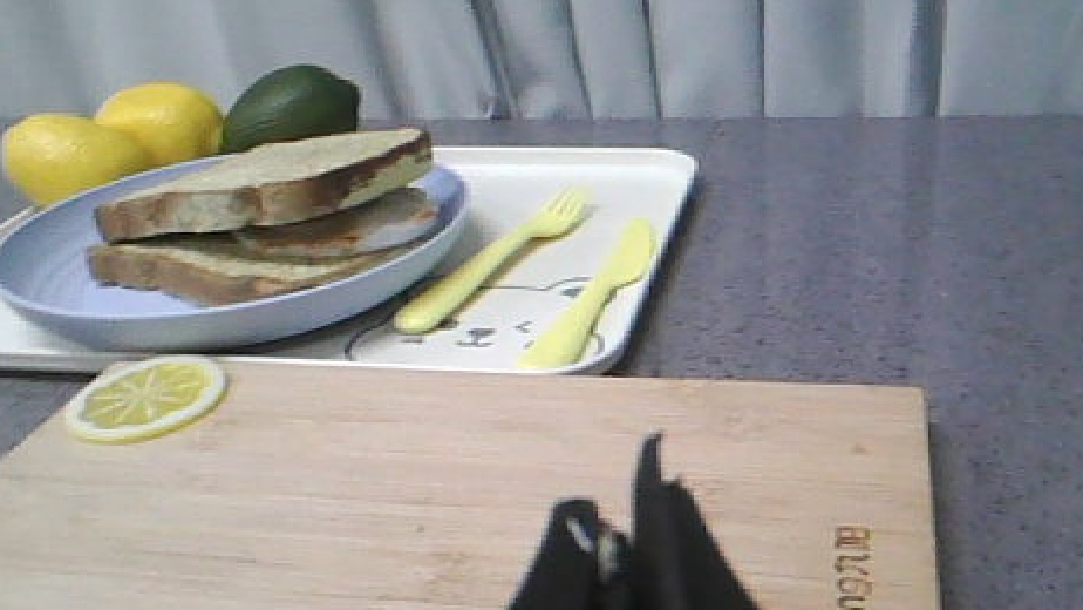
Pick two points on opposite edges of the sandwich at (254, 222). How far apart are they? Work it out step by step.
Physical size ≈ 16.1 cm
Edge pixels: (86, 256), (420, 190)
Size in pixels = √((420 - 86)² + (256 - 190)²) = 340 px
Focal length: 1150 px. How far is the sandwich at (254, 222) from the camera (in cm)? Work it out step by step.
Distance = focal length × physical size / size in pixels = 1150 × 16.1 / 340 = 54.5 cm
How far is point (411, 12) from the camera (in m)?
0.799
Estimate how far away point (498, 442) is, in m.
0.406
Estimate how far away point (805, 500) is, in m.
0.362
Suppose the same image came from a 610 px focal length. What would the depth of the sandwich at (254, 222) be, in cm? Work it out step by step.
Distance = focal length × physical size / size in pixels = 610 × 16.1 / 340 = 28.9 cm
